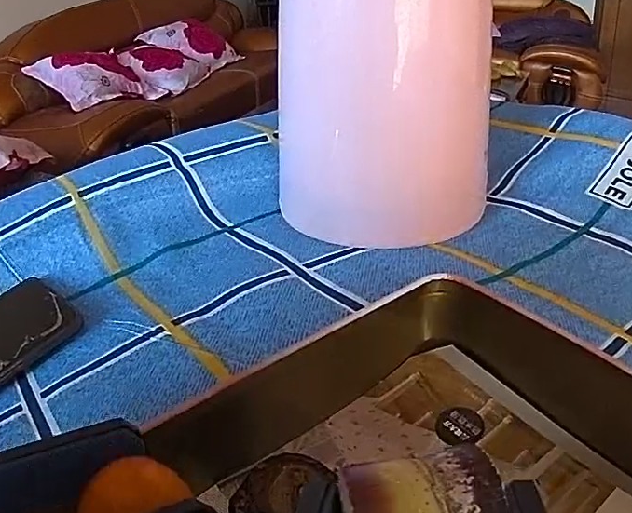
In this image, the depth of the spot at (x=436, y=64) is roughly 29.4 cm.
The spot at (x=349, y=510) lies at roughly 10.1 cm from the camera.
The distance from the spot at (x=570, y=507) to the spot at (x=38, y=265) is 32.3 cm.
